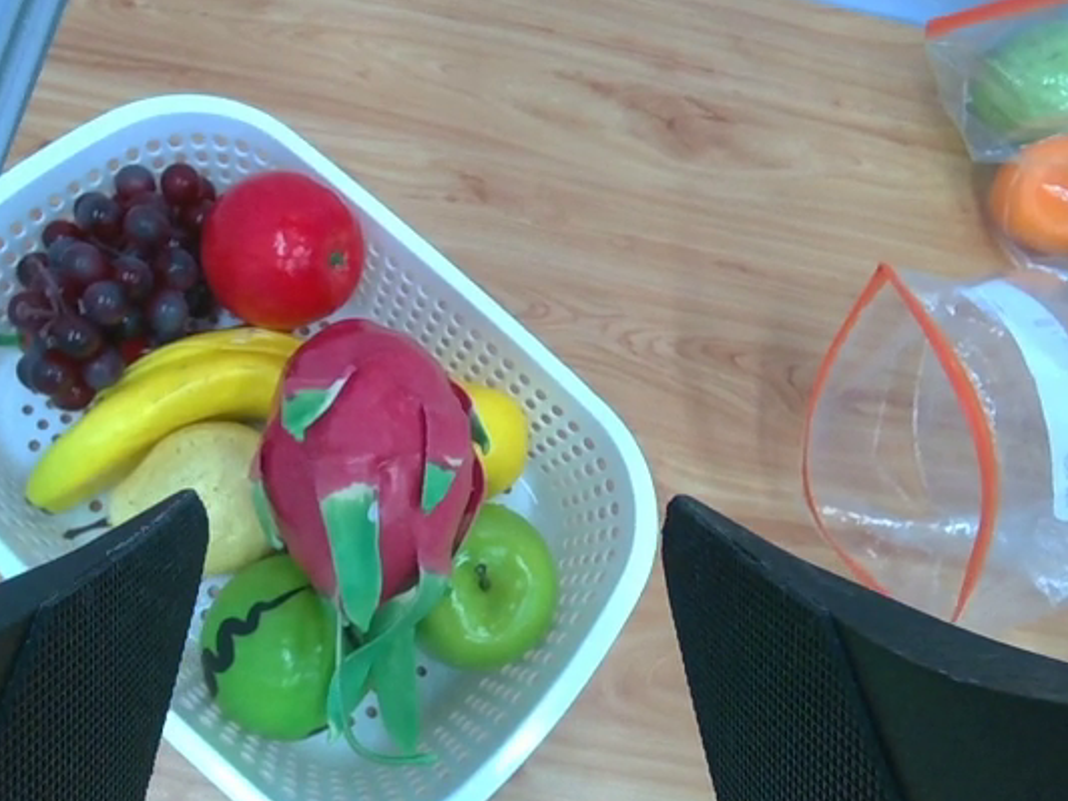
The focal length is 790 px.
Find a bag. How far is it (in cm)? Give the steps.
Pixel: (1000, 55)
Opposite edges: (997, 3), (997, 241)
Apparent span = 241 - 3 = 238 px
Real span ≈ 16.1 cm
Distance from the camera = focal length × real span / apparent span = 790 × 16.1 / 238 = 53.4 cm
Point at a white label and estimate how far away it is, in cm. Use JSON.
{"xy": [1040, 338], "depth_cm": 36.2}
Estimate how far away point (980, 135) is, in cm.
56.7
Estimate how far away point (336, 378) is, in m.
0.294
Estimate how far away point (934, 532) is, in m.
0.488
